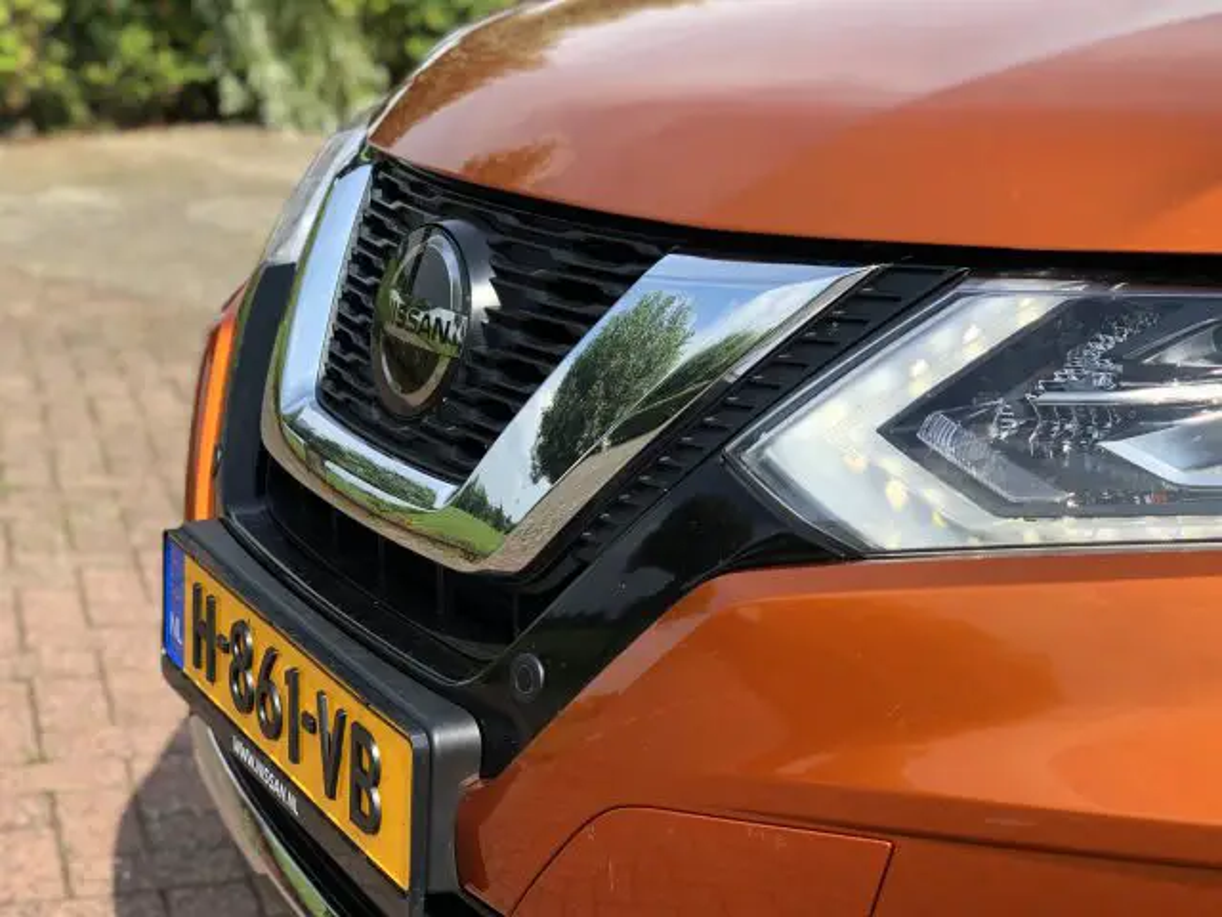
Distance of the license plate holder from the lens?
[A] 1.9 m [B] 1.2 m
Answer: A
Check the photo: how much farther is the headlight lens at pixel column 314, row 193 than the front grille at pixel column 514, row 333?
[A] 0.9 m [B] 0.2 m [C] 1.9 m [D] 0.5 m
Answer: D
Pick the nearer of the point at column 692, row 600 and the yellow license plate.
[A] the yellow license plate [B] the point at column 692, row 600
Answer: B
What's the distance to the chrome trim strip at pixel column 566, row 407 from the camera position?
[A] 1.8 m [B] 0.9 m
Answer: A
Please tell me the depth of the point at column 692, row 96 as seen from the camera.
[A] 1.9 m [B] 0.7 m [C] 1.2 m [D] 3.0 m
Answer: A
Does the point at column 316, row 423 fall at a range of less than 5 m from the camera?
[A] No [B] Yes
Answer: B
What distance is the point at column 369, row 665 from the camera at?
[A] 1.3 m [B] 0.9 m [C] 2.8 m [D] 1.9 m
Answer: D
